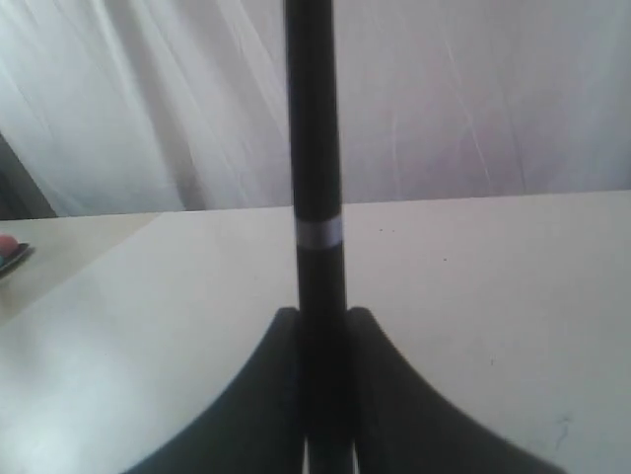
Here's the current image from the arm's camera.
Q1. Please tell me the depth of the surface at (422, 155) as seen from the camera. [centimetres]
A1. The surface at (422, 155) sits about 78.4 cm away.

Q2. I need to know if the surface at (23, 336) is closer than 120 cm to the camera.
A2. yep

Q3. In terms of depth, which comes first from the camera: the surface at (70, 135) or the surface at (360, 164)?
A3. The closer one is the surface at (360, 164).

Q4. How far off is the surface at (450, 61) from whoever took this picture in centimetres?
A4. The depth is 67.5 cm.

